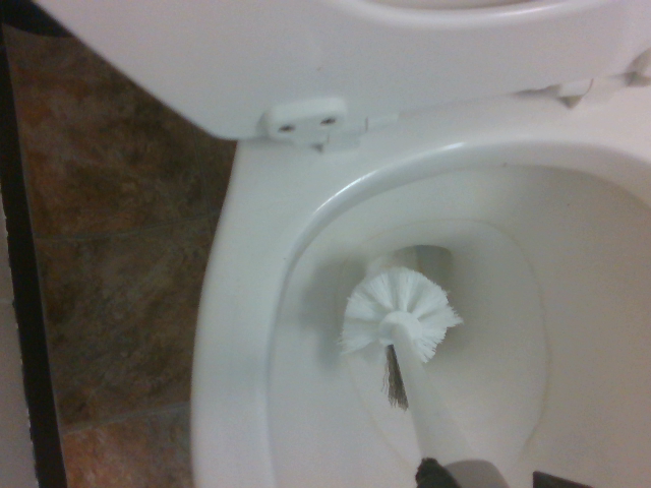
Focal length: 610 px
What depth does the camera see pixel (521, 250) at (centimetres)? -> about 50.7 cm
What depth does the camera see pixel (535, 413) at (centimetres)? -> about 48.0 cm
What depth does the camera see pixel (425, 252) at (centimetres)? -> about 59.0 cm
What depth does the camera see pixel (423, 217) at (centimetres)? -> about 49.0 cm
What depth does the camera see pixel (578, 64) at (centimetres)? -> about 29.3 cm
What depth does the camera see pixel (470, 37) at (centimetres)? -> about 25.3 cm
